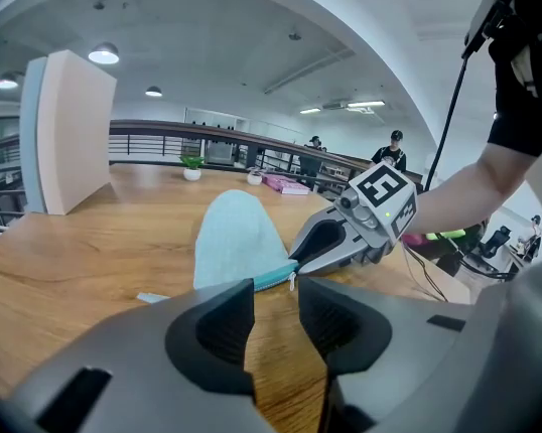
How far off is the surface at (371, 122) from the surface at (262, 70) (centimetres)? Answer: 396.9 cm
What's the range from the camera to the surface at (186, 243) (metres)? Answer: 0.235 m
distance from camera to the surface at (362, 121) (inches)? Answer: 170.2 in
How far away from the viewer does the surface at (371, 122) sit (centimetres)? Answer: 408.6 cm
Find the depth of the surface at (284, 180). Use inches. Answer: 29.1 in
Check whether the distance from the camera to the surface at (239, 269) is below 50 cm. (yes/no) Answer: Yes
